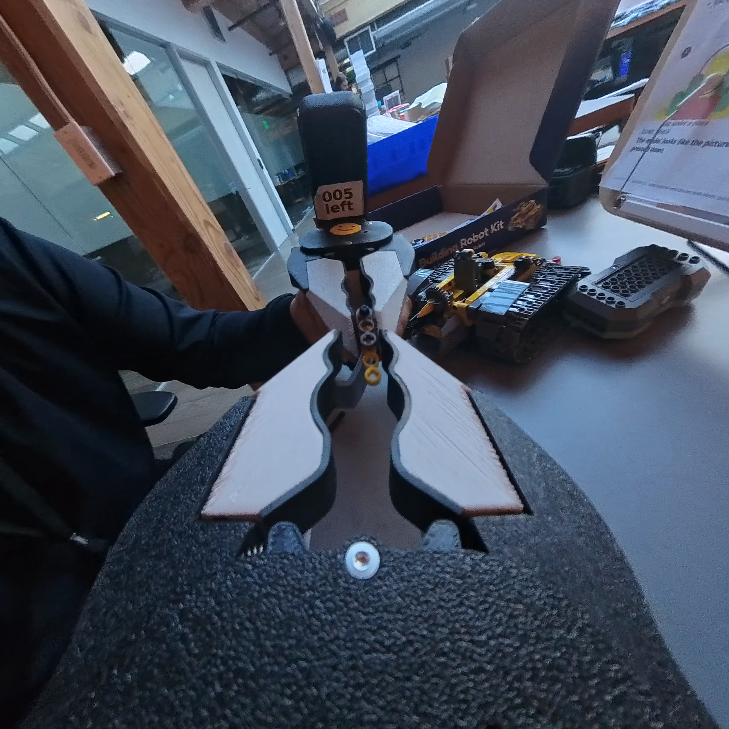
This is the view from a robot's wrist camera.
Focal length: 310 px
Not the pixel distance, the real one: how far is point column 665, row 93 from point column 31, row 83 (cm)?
118.9 centimeters
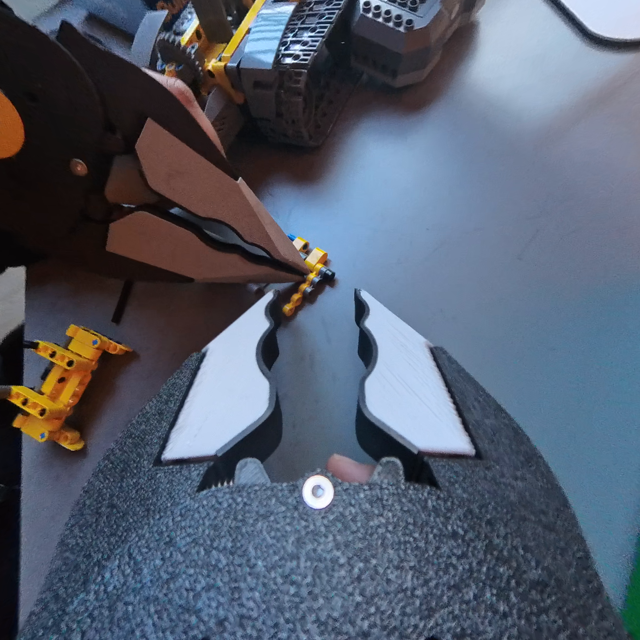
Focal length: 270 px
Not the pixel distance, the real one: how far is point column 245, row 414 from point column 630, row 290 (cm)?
17.9 centimeters
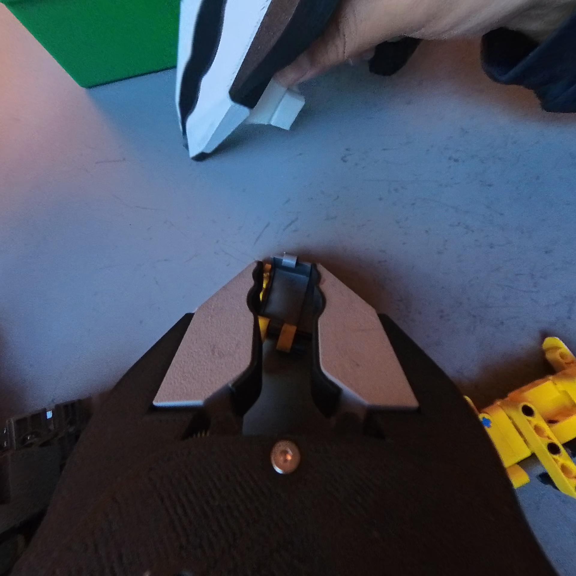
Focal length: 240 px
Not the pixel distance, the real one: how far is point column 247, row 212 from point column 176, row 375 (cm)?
12.0 centimeters
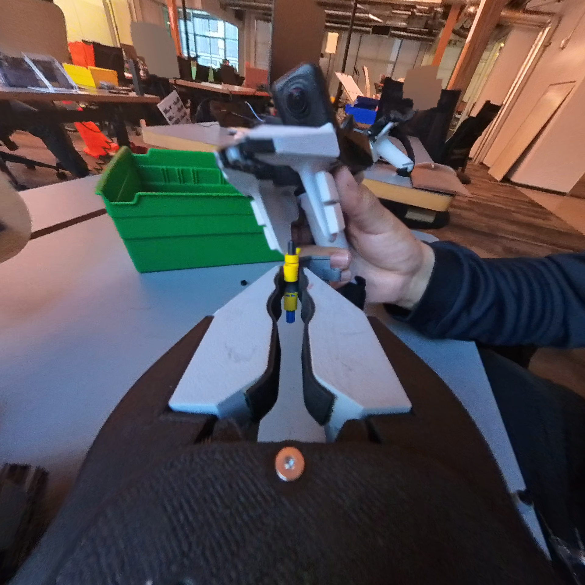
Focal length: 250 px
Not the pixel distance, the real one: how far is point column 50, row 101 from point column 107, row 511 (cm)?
211.0 centimeters
